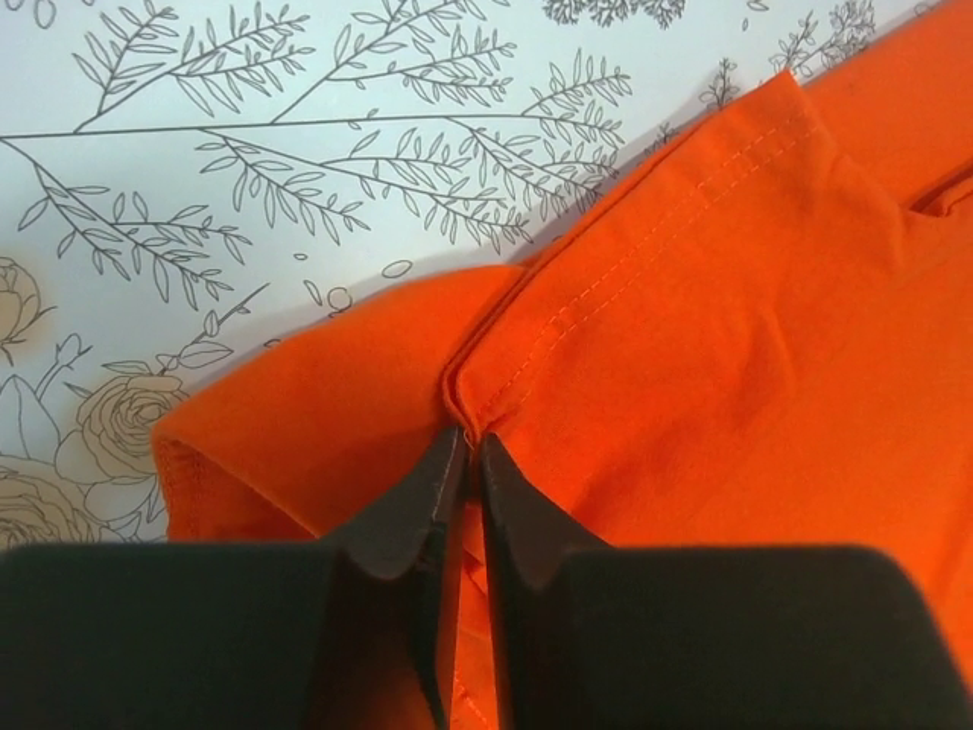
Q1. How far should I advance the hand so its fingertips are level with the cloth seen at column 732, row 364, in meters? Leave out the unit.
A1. 0.036

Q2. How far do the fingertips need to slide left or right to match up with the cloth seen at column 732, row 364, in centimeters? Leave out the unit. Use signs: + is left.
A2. -8.0

